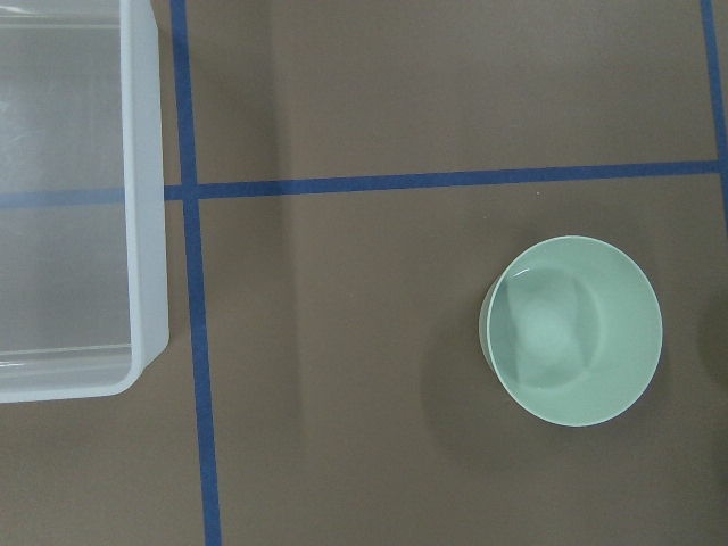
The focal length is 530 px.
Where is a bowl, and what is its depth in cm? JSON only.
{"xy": [572, 330], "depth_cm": 37.6}
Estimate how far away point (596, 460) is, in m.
0.376
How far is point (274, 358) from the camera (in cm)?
34.6
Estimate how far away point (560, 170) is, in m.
0.384
